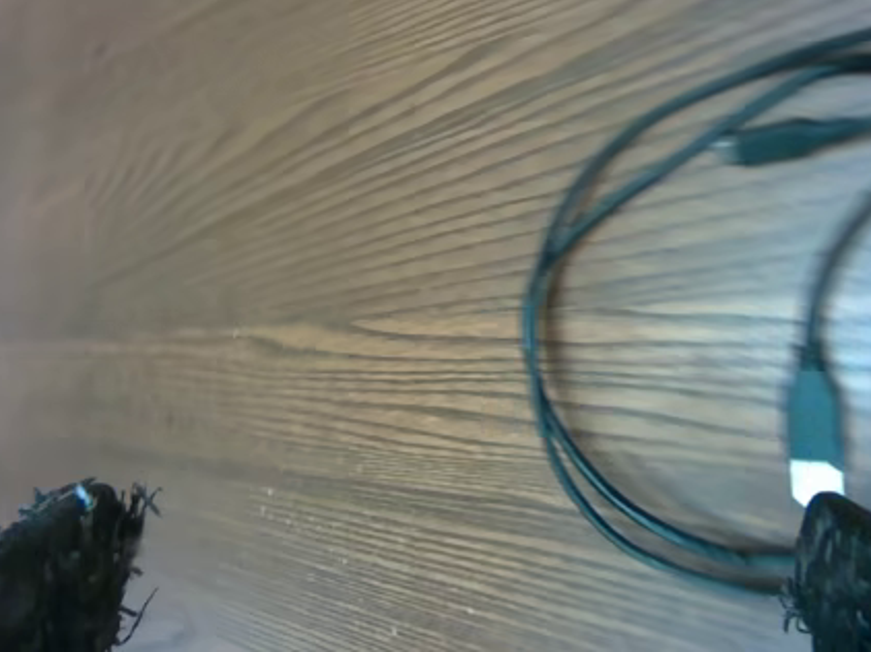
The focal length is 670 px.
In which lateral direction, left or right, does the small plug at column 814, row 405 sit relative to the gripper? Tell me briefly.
Right, judging by the image.

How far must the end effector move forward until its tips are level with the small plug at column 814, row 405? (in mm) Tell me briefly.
90 mm or so.

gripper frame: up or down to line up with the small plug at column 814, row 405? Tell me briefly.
Move down.

